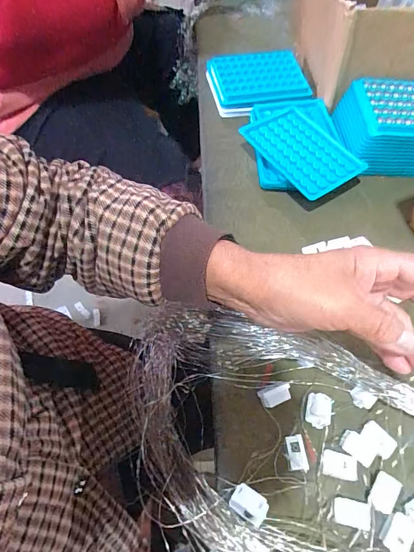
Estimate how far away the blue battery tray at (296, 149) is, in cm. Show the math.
Endpoints: (239, 129), (367, 166)
Physical size: about 16.2 cm
Apparent size = sqrt((367 - 239)^2 + (166 - 129)^2) = 133 px
Focal length: about 370 px
Distance from the camera = focal length * physical size / apparent size = 370 * 16.2 / 133 = 45.1 cm
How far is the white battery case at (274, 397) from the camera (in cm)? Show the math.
Endpoints: (259, 400), (290, 386)
Physical size: about 2.9 cm
Apparent size = sqrt((290 - 259)^2 + (400 - 386)^2) = 34 px
Distance from the camera = focal length * physical size / apparent size = 370 * 2.9 / 34 = 31.6 cm
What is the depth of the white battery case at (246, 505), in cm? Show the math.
Endpoints: (232, 494), (266, 517)
Physical size: about 3.1 cm
Apparent size = sqrt((266 - 232)^2 + (517 - 494)^2) = 41 px
Distance from the camera = focal length * physical size / apparent size = 370 * 3.1 / 41 = 28.0 cm
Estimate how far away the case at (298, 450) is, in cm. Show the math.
Endpoints: (296, 434), (305, 472)
Physical size: about 3.1 cm
Apparent size = sqrt((305 - 296)^2 + (472 - 434)^2) = 39 px
Distance from the camera = focal length * physical size / apparent size = 370 * 3.1 / 39 = 29.4 cm
